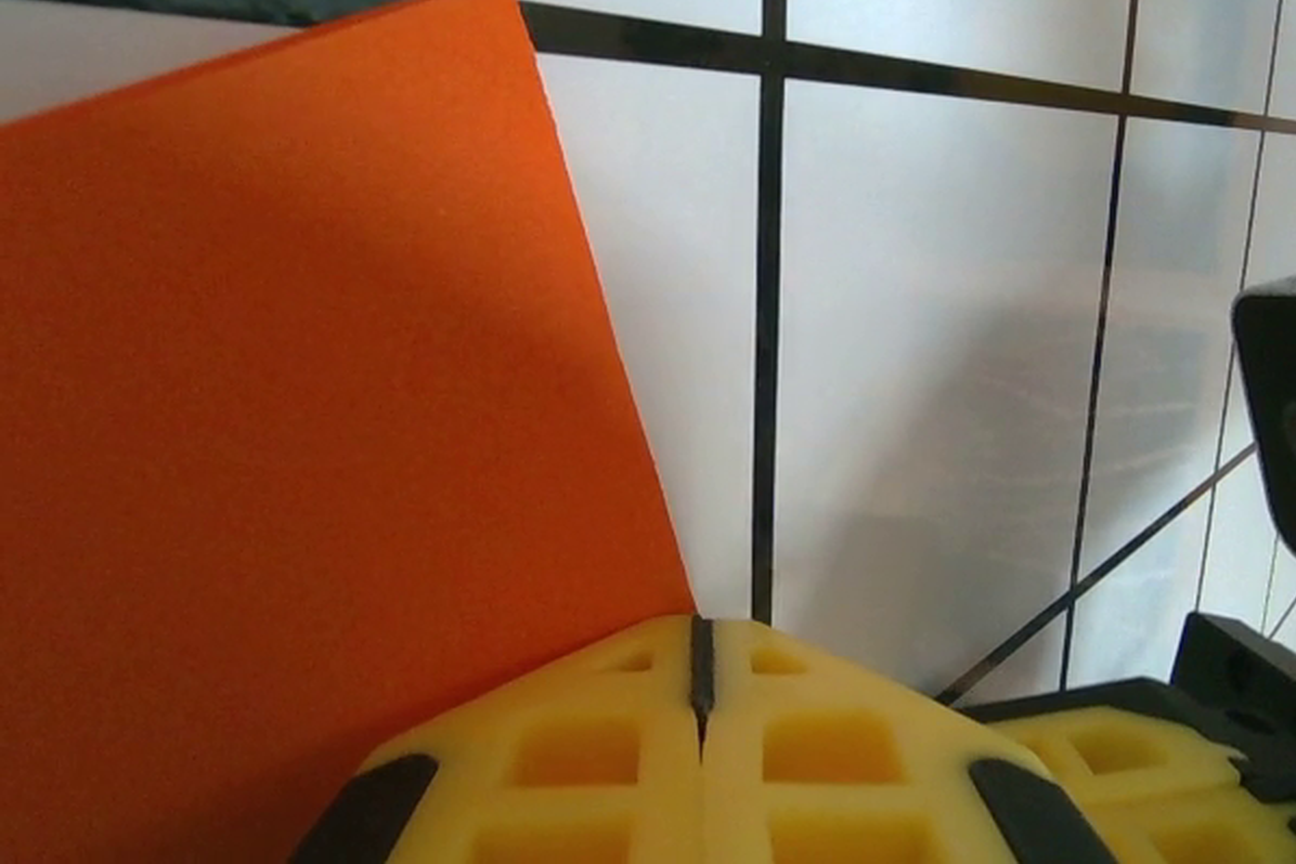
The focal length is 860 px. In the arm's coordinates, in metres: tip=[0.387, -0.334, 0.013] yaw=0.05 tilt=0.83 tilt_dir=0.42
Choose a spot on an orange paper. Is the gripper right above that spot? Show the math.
Orange paper: at (330, 483)
Where the gripper would land: (678, 648)
Gap right in the image ≈ -0.039 m
Gap up in the image ≈ 0.031 m
Image right, in the arm's axes = (cos(yaw), sin(yaw)) = (cos(0.05), sin(0.05)) = (0.999, 0.050)
Image up, in the arm's axes = (-sin(yaw), cos(yaw)) = (-0.050, 0.999)
Move = gap right × image right + gap up × image up = -0.039 × (0.999, 0.050) + 0.031 × (-0.050, 0.999) = (-0.041, 0.029) m
Goal = tip + move = (0.387, -0.334) + (-0.041, 0.029) = (0.346, -0.305) m
Distance to move = √((-0.041)² + 0.029²) = 0.050 m
Lined up (within 0.02 m)? 0.050 ≥ 0.02, so no
